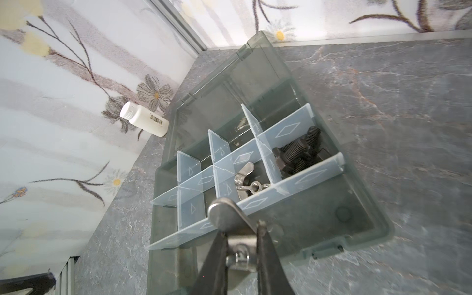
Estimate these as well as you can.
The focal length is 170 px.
### Adding atmospheric haze in post, where far objects fade toward gray, which of the white bottle located at <145, 118> or the silver wing nut located at <224, 214> would fade more toward gray?
the white bottle

### If a spotlight sweeping sideways lit the white bottle located at <145, 118> first and then the silver wing nut located at <224, 214>, which way was it moving, left or right?
right

### If you stuck a marker halfway between the white bottle located at <145, 118> and the silver wing nut located at <224, 214>, which side of the marker would the silver wing nut located at <224, 214> be on, right or left?
right

